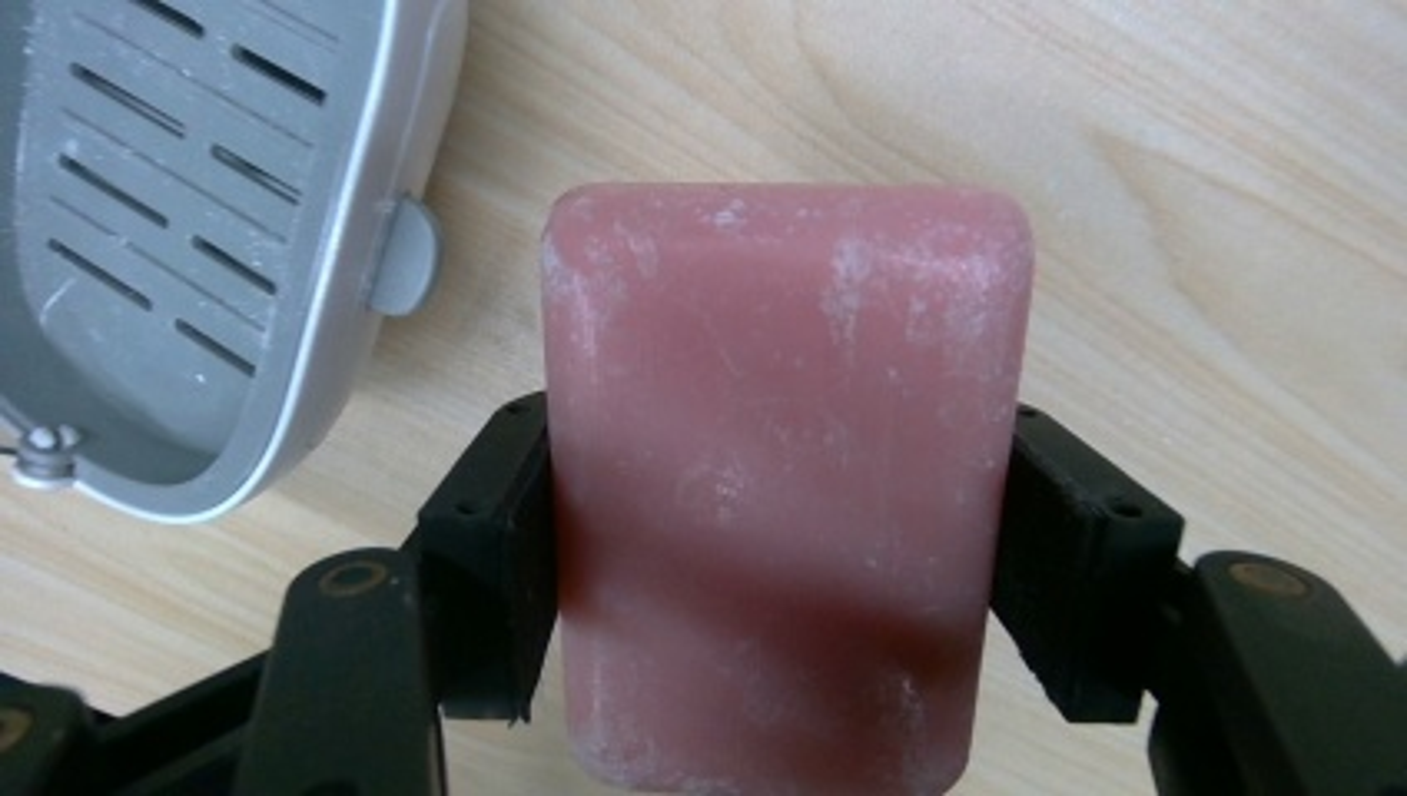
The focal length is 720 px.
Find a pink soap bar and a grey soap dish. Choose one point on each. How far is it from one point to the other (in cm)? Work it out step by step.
Pink soap bar: at (784, 320), depth: about 7.0 cm
Grey soap dish: at (220, 124), depth: about 12.0 cm
Gap across the image: about 9.7 cm
Depth gap = 12.0 - 7.0 = 5.0 cm
Total distance = sqrt(gap across the image^2 + depth gap^2) = sqrt(9.7^2 + 5.0^2) = 10.9 cm
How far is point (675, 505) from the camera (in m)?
0.076
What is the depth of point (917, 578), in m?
0.076
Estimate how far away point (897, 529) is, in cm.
7.5
